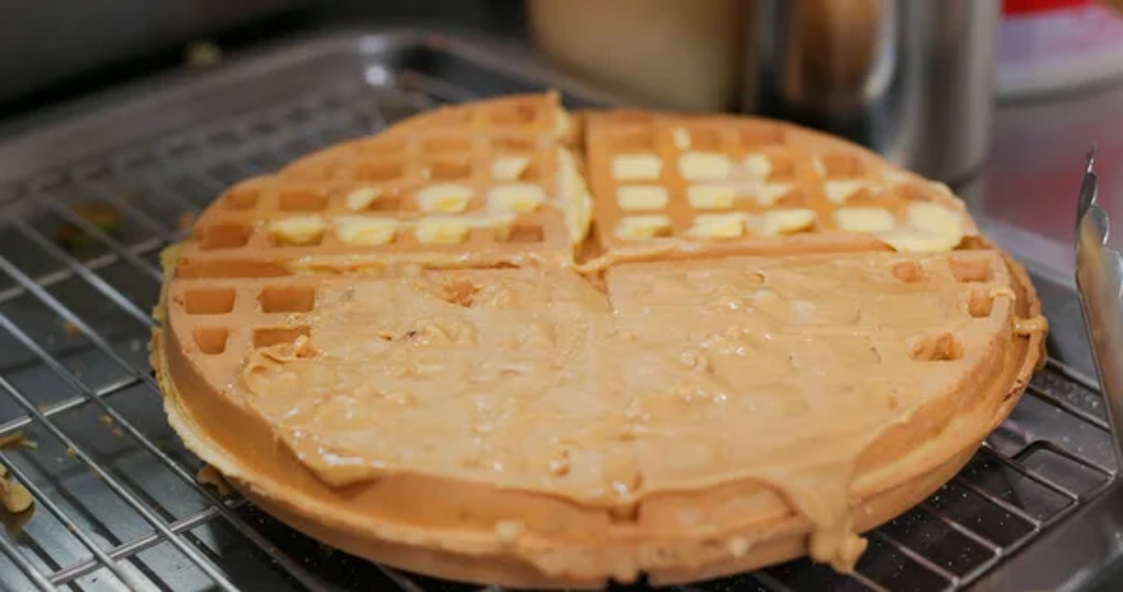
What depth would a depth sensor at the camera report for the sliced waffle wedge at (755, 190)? Estimated at 0.486 m.
